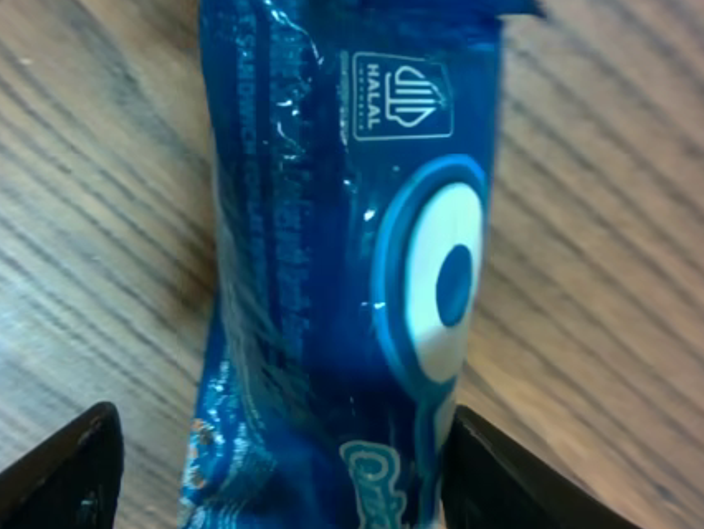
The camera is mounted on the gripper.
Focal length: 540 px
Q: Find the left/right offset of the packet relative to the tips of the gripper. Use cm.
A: 0.9 right
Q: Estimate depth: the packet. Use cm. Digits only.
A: 6.2
